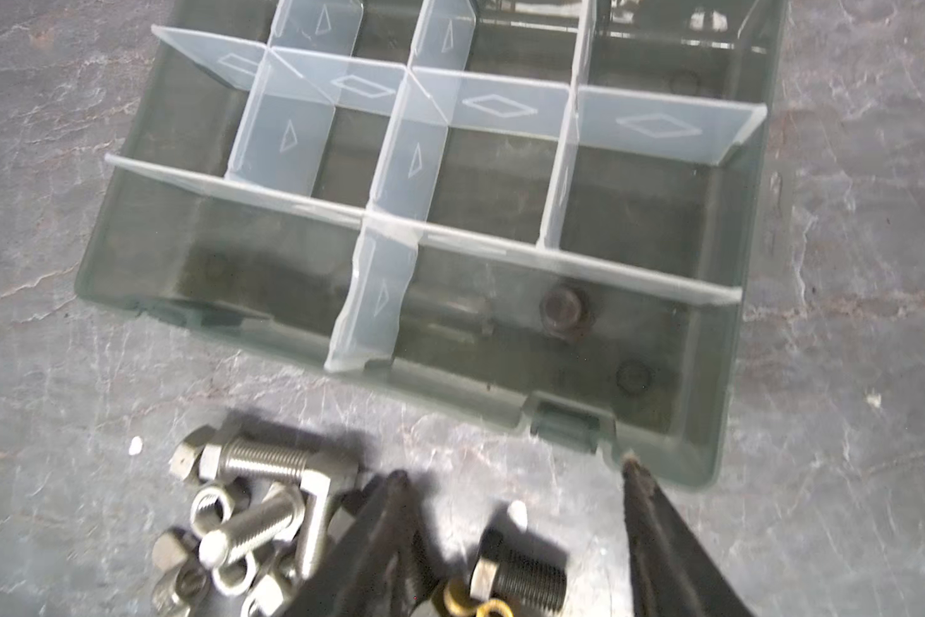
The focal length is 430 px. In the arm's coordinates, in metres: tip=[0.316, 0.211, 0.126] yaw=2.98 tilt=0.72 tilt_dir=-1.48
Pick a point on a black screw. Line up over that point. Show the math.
Black screw: at (524, 570)
Where the gripper would land: (548, 439)
Offset right in the picture ≈ -0.016 m
Offset up in the picture ≈ -0.056 m
Picture right, in the arm's axes = (cos(yaw), sin(yaw)) = (cos(2.98), sin(2.98)) = (-0.987, 0.161)
Picture up, in the arm's axes = (-sin(yaw), cos(yaw)) = (-0.161, -0.987)
Move = offset right · picture right + offset up · picture up = -0.016 · (-0.987, 0.161) + (-0.056) · (-0.161, -0.987) = (0.025, 0.053) m
Goal = tip + move = (0.316, 0.211) + (0.025, 0.053) = (0.341, 0.264) m
Distance to move = √(0.025² + 0.053²) = 0.059 m
Lined up before moving (within 0.02 m)? 0.059 ≥ 0.02, so no
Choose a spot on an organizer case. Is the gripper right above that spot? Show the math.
Organizer case: at (107, 245)
Where the gripper would land: (548, 439)
Offset right in the picture ≈ -0.222 m
Offset up in the picture ≈ 0.079 m
Picture right, in the arm's axes = (cos(yaw), sin(yaw)) = (cos(2.98), sin(2.98)) = (-0.987, 0.161)
Picture up, in the arm's axes = (-sin(yaw), cos(yaw)) = (-0.161, -0.987)
Move = offset right · picture right + offset up · picture up = -0.222 · (-0.987, 0.161) + 0.079 · (-0.161, -0.987) = (0.206, -0.114) m
Goal = tip + move = (0.316, 0.211) + (0.206, -0.114) = (0.522, 0.097) m
Distance to move = √(0.206² + (-0.114)²) = 0.235 m
Lined up (within 0.02 m)? 0.235 ≥ 0.02, so no
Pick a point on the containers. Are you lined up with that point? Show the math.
Containers: at (485, 107)
Where the gripper would land: (548, 439)
Offset right in the picture ≈ -0.028 m
Offset up in the picture ≈ 0.135 m
Picture right, in the arm's axes = (cos(yaw), sin(yaw)) = (cos(2.98), sin(2.98)) = (-0.987, 0.161)
Picture up, in the arm's axes = (-sin(yaw), cos(yaw)) = (-0.161, -0.987)
Move = offset right · picture right + offset up · picture up = -0.028 · (-0.987, 0.161) + 0.135 · (-0.161, -0.987) = (0.006, -0.138) m
Goal = tip + move = (0.316, 0.211) + (0.006, -0.138) = (0.322, 0.073) m
Distance to move = √(0.006² + (-0.138)²) = 0.138 m
Lined up (within 0.02 m)? 0.138 ≥ 0.02, so no
